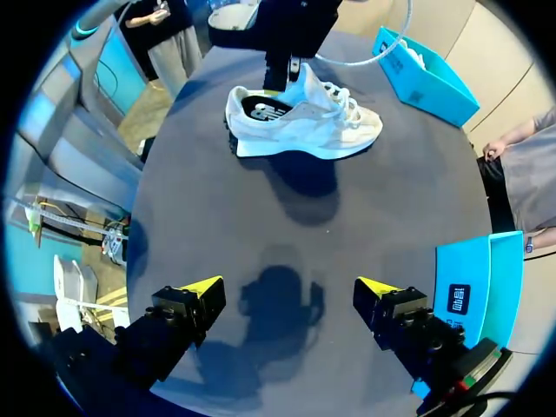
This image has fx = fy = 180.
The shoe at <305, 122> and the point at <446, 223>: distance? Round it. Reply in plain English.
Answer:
Roughly 37cm.
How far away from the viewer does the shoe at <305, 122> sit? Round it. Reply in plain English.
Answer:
I'd estimate 24cm.
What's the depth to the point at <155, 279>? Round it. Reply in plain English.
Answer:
The point at <155, 279> sits about 26cm away.
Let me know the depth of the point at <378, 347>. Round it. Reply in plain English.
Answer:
The depth is 24cm.
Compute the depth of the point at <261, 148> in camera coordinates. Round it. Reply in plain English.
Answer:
Close to 30cm.
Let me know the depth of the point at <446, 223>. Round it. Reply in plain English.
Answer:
That's 30cm.
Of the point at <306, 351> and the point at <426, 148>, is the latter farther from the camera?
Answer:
Yes
